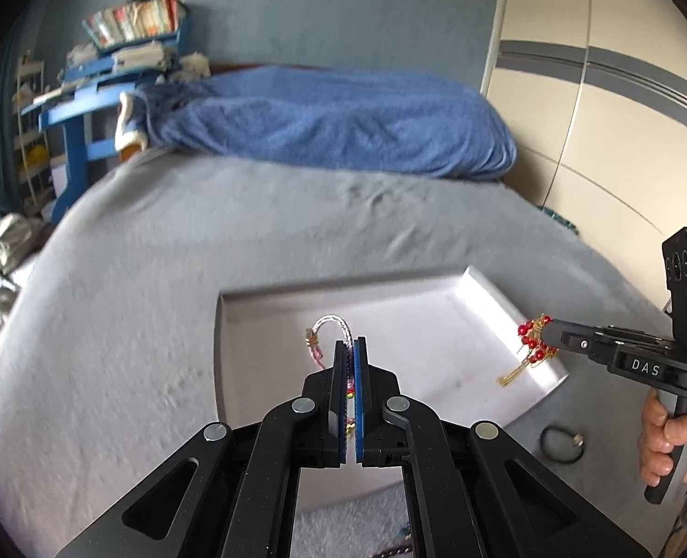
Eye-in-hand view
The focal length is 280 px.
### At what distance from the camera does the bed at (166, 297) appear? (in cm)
Maybe 26.4cm.

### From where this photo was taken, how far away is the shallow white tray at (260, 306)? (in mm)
It's roughly 257mm from the lens.

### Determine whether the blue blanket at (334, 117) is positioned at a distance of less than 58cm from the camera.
nope

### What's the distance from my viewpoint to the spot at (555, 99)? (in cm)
It's roughly 99.0cm from the lens.

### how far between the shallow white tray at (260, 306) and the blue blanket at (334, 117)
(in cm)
Looks like 72.7cm.

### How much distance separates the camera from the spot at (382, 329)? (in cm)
The spot at (382, 329) sits about 27.5cm away.

